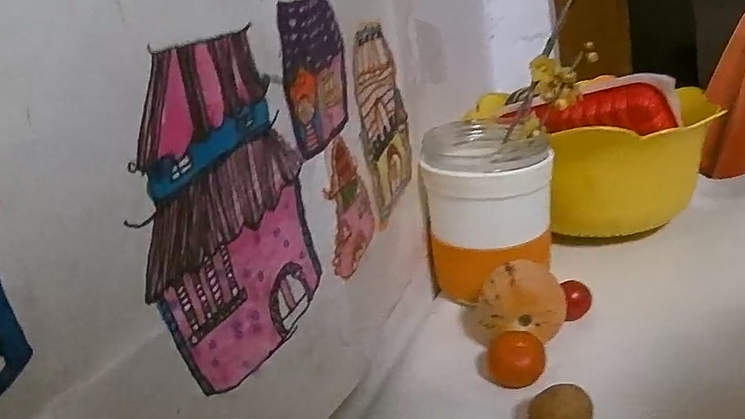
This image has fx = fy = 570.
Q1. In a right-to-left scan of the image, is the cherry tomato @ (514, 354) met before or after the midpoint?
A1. before

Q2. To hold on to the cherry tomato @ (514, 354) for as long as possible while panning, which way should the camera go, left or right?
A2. right

